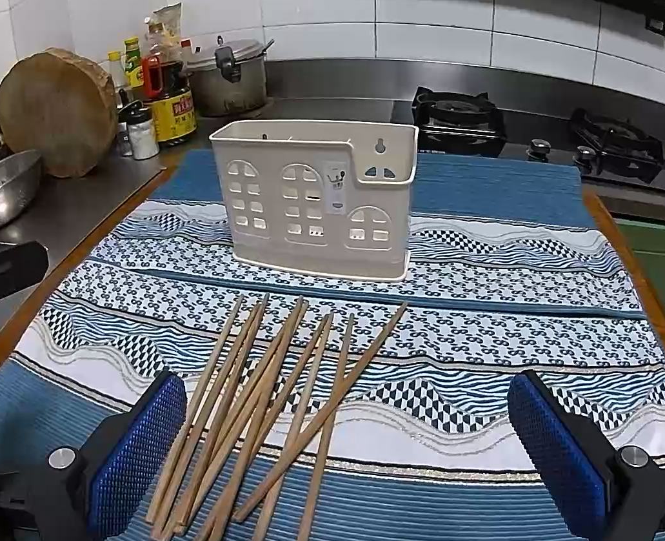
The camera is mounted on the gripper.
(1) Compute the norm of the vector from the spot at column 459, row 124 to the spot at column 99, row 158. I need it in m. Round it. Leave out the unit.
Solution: 0.79
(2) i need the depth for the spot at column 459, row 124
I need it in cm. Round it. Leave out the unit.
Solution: 80
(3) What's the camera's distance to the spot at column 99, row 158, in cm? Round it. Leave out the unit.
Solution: 73
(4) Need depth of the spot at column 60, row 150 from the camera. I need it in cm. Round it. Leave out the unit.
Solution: 71
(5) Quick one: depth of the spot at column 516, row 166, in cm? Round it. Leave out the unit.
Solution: 56
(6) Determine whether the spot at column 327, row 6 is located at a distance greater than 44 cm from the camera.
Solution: yep
